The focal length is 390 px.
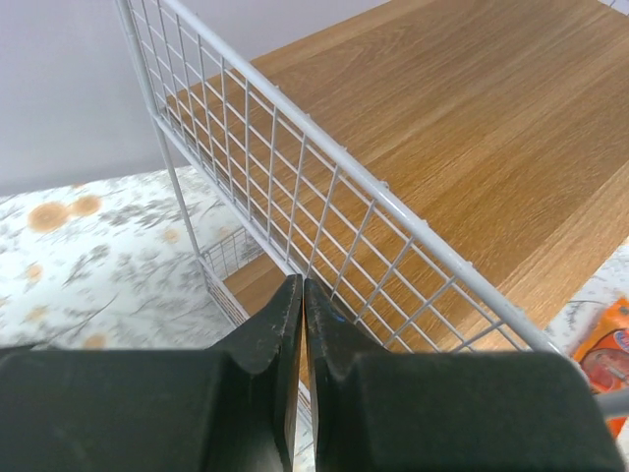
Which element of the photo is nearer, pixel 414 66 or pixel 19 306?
pixel 414 66

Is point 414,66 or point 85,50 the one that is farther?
point 85,50

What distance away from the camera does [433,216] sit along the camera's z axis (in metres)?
0.17

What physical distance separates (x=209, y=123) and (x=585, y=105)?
19.9cm

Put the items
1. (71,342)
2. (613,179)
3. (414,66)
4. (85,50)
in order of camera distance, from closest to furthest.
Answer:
(613,179)
(414,66)
(85,50)
(71,342)

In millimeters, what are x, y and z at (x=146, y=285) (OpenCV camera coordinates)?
(-164, 47, 394)

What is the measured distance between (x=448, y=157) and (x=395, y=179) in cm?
3.0

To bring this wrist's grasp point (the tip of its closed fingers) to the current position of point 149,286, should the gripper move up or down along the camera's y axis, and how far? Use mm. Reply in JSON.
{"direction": "down", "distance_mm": 30}

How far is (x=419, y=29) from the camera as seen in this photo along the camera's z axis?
0.750ft

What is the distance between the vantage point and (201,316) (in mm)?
384

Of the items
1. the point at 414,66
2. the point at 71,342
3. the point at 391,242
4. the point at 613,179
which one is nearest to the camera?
the point at 391,242

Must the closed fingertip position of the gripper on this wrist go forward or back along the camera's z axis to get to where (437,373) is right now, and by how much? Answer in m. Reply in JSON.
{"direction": "back", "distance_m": 0.117}

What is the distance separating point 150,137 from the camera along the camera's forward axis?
17.11 inches

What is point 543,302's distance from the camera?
0.502 feet

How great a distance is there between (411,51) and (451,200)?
0.10 m

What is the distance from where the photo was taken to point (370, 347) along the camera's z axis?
3.25 inches

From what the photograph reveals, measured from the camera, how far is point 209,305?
1.281ft

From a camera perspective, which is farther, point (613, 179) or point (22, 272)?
point (22, 272)

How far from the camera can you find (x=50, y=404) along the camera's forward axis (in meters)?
0.03

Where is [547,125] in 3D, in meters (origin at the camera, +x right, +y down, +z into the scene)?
(0.124, -0.059, 0.197)

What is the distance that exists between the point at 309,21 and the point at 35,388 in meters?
0.41

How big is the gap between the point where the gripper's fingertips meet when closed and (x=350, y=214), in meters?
0.04

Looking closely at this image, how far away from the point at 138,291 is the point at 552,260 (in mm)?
361

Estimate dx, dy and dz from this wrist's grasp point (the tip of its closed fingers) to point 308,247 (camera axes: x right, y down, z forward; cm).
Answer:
(0.2, -1.5, 1.1)

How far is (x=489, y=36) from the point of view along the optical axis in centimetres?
23.1

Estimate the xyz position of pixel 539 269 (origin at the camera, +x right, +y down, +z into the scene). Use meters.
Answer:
(0.096, 0.013, 0.159)

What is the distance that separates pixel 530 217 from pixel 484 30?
0.447 ft
